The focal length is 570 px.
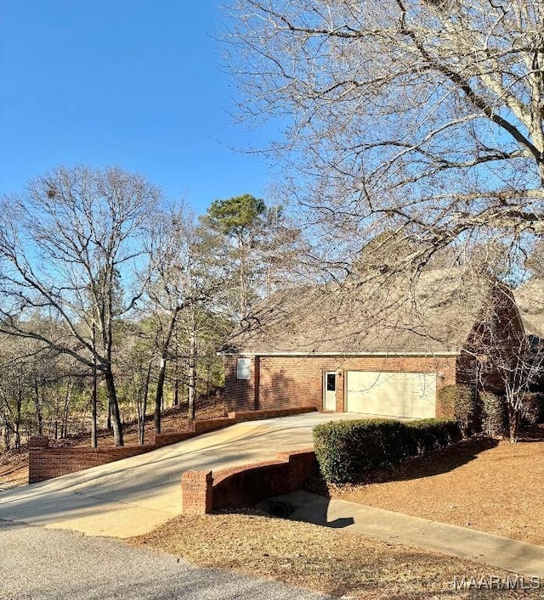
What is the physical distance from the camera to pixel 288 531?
8.05 metres

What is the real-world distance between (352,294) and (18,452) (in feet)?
69.9

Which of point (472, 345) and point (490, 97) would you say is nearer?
point (490, 97)

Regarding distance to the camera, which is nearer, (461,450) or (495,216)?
(495,216)

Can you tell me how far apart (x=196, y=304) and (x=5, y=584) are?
16.1 m

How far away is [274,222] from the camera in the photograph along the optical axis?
13.1m

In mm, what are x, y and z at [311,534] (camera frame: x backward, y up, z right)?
(-8023, -3330, 561)

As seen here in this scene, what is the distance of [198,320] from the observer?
24688mm

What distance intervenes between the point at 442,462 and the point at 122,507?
28.1 ft

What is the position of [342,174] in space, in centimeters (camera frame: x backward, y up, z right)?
(-836, 186, 104)

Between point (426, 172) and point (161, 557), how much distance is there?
21.0ft

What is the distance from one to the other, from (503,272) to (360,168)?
2.84m

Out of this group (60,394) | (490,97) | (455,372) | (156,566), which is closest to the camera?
(156,566)

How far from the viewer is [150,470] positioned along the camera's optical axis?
44.9 feet

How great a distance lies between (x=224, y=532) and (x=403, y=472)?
24.0 ft

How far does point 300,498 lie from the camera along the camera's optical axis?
1226cm

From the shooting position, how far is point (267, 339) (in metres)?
24.4

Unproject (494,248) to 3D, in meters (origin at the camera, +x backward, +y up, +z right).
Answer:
(-7.92, 0.73, 3.11)

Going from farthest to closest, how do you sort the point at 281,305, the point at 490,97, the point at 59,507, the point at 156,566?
the point at 281,305
the point at 59,507
the point at 490,97
the point at 156,566

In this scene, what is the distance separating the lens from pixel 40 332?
21922 millimetres

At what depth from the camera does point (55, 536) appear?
840 centimetres

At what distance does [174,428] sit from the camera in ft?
87.0

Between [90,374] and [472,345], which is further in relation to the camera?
[90,374]
